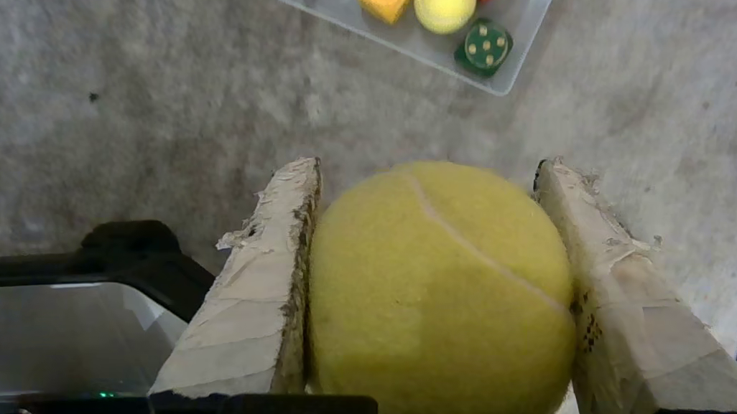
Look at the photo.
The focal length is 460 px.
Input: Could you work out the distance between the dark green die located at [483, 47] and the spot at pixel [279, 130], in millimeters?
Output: 255 millimeters
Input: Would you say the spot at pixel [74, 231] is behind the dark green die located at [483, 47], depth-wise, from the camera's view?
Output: yes
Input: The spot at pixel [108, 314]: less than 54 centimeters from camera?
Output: yes
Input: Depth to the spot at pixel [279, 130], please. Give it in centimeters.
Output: 56.3 centimeters
